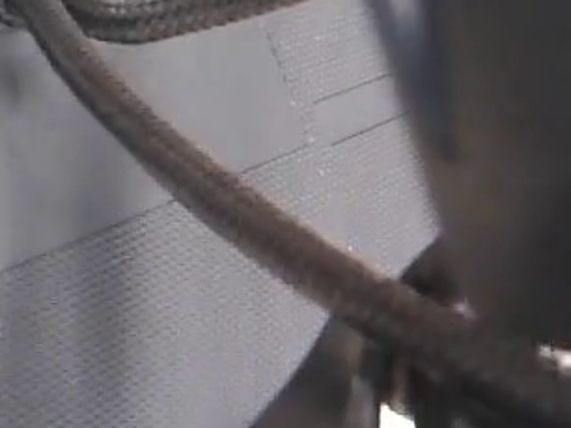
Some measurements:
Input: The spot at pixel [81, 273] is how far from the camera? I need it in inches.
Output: ~8.0 in
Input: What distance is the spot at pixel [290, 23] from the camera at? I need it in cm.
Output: ~24.4 cm
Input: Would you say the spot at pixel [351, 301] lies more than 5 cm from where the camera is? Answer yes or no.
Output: yes
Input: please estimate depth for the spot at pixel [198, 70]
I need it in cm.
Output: ~22.6 cm
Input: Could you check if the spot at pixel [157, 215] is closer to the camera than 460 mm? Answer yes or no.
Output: yes
